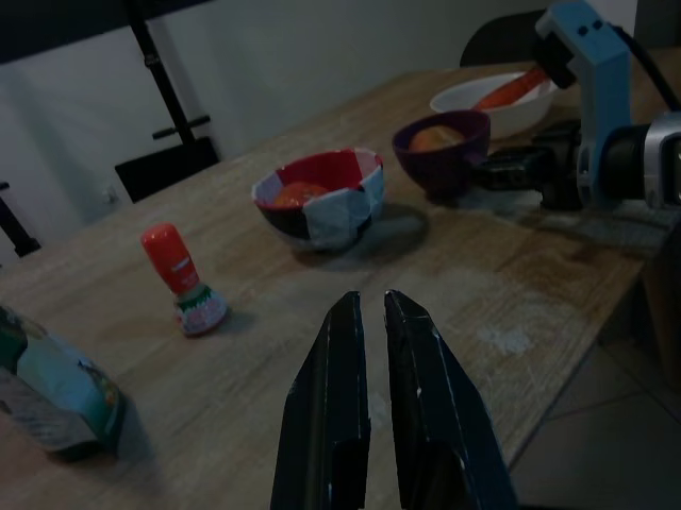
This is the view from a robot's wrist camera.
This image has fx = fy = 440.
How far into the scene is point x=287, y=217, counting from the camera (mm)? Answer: 367 millimeters
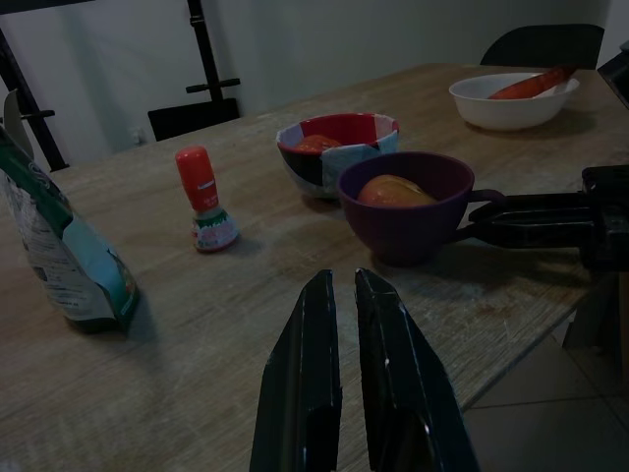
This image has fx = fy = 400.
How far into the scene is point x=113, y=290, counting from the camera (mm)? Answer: 268 millimeters
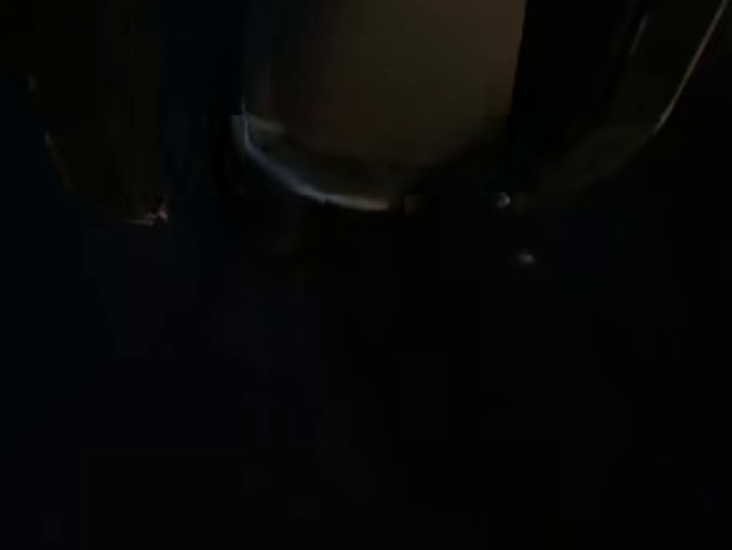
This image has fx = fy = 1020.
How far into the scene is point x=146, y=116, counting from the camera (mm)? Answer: 87 millimeters
